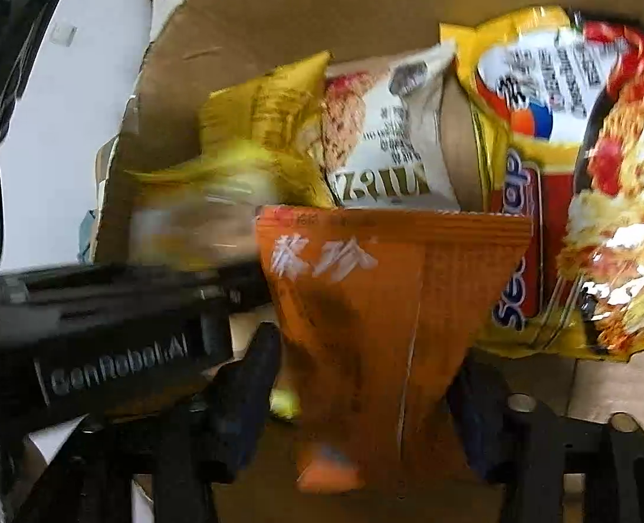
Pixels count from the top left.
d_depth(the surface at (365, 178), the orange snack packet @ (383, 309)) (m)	0.059
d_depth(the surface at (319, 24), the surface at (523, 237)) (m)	0.106
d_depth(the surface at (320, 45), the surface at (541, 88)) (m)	0.093
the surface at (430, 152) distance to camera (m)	0.138
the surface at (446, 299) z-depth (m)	0.083
